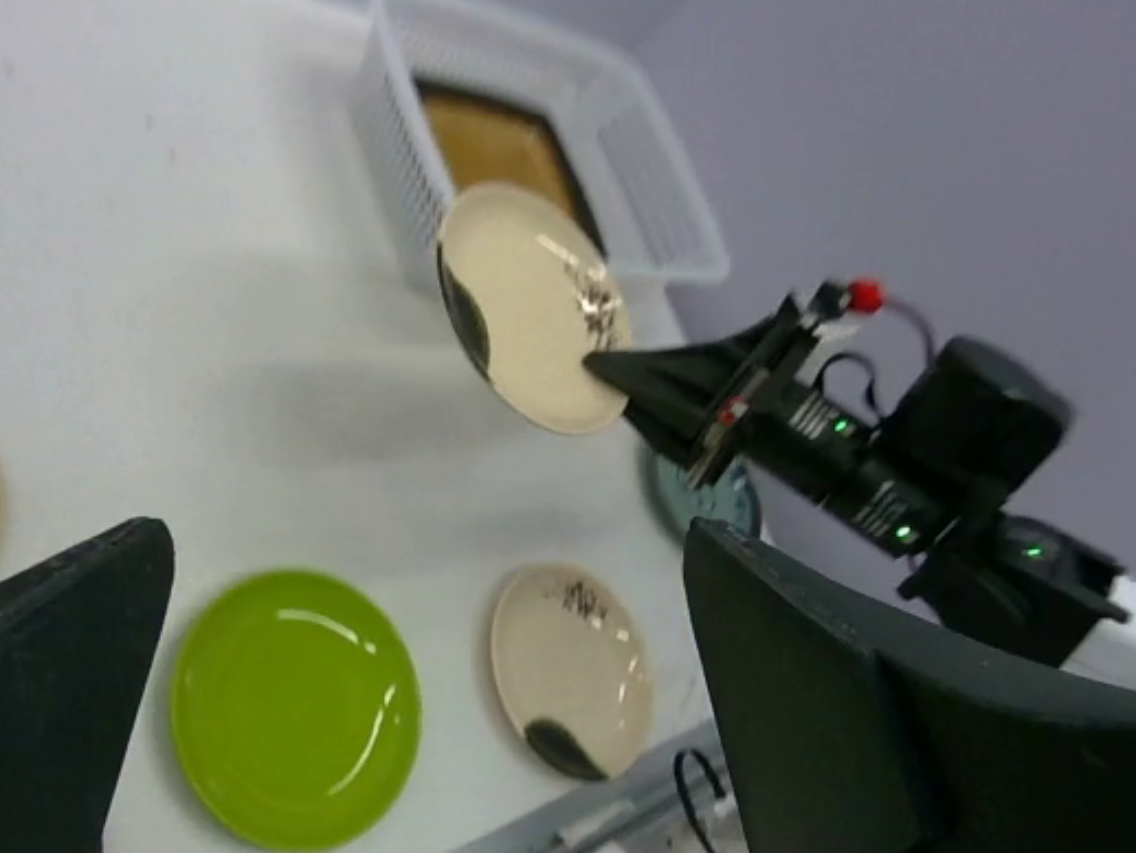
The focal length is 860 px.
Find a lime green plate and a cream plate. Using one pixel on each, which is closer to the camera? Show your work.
Lime green plate: pixel (293, 704), depth ≈ 47.1 cm
Cream plate: pixel (568, 645), depth ≈ 61.6 cm
Comparison: 47.1 < 61.6
Answer: lime green plate
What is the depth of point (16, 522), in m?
0.43
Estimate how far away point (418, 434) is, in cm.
61.5
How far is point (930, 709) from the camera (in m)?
0.07
